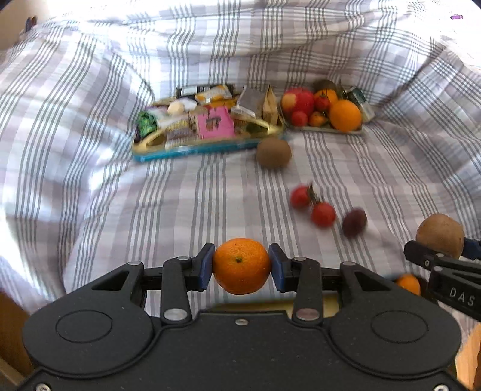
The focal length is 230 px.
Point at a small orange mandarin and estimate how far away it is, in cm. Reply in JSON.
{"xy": [241, 266], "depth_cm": 12.3}
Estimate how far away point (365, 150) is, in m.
0.401
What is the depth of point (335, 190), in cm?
33.7
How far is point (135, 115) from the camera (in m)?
0.451
